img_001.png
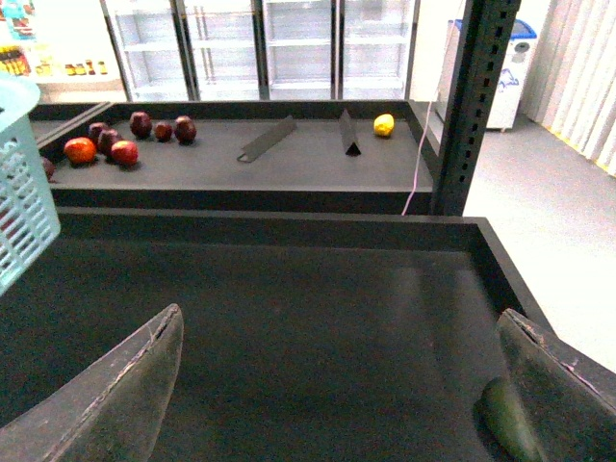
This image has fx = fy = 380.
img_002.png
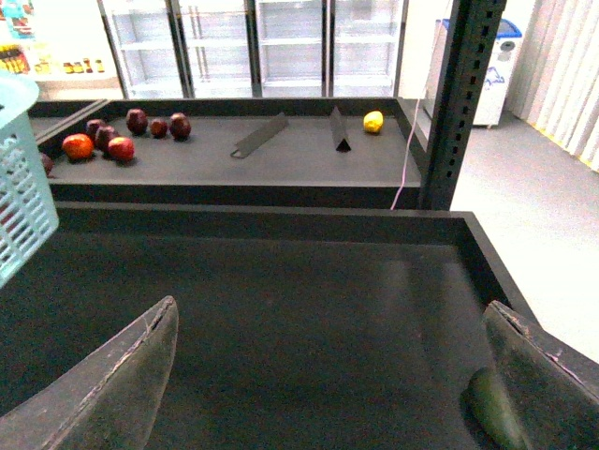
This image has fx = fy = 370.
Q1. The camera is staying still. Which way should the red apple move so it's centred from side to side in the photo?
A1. right

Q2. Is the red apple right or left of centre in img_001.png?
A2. left

